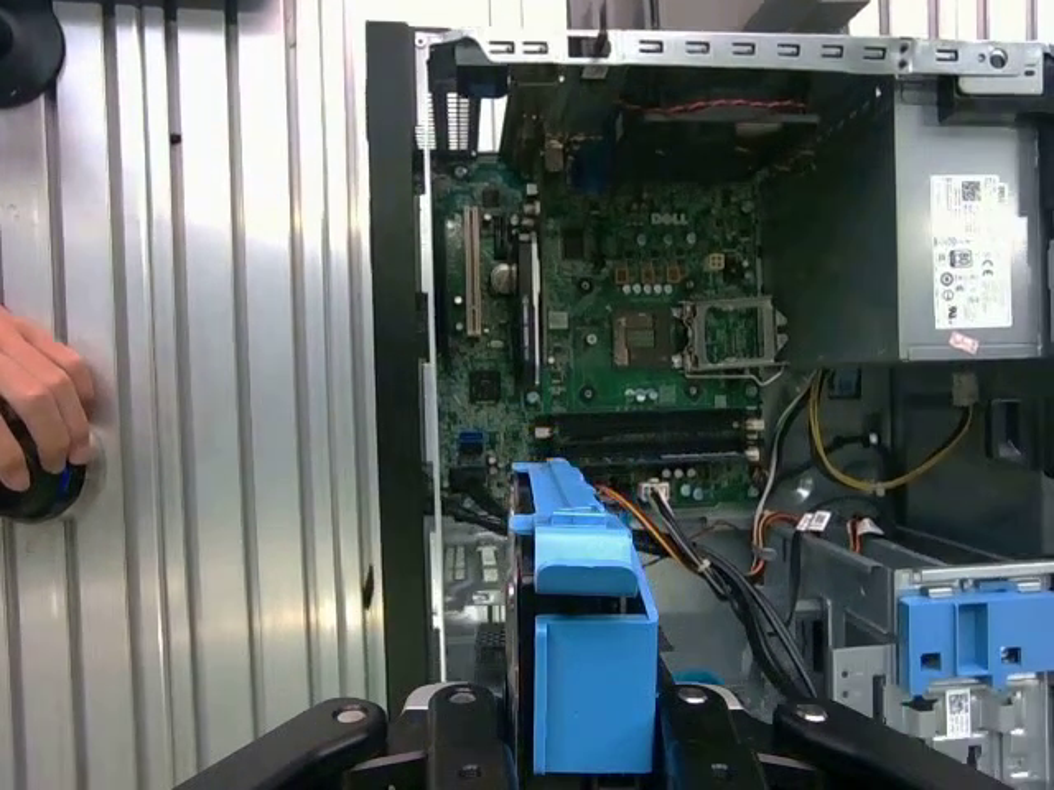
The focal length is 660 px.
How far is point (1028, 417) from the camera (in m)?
0.33
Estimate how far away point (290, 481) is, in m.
0.46
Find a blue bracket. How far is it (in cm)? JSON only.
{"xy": [595, 659], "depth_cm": 10.7}
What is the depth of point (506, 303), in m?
0.45
